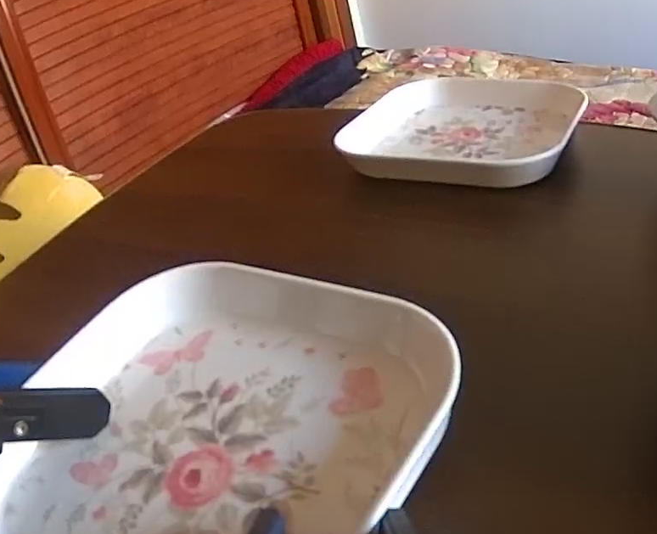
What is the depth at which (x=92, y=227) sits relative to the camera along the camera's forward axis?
436 mm

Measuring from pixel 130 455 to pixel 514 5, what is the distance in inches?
85.26

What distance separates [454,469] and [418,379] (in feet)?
0.13

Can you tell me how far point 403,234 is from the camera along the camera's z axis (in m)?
0.33

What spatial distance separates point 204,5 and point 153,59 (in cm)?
16.8

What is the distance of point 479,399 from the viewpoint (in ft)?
0.71

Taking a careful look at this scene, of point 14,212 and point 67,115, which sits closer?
point 14,212

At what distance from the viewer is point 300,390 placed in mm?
186

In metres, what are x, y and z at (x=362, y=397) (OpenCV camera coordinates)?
(0.010, 0.038, 0.179)

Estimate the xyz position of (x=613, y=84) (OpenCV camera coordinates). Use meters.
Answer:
(0.595, -0.409, 1.208)

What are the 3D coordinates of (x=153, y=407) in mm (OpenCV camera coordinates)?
(-56, 44, 193)

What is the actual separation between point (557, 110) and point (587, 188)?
4.22 inches

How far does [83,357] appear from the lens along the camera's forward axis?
0.20 m

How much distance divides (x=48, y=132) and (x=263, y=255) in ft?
2.31

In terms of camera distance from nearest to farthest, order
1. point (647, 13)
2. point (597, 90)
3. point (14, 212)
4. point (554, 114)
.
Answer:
1. point (554, 114)
2. point (14, 212)
3. point (597, 90)
4. point (647, 13)

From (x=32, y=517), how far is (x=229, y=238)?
22.0 centimetres

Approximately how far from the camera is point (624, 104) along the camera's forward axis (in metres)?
1.11

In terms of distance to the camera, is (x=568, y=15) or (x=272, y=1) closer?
(x=272, y=1)

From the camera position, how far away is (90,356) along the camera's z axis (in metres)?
0.21

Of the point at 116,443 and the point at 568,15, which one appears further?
the point at 568,15

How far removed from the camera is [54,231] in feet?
2.38

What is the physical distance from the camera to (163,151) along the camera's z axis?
1089 millimetres

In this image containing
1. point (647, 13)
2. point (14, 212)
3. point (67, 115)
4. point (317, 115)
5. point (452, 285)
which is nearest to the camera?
point (452, 285)
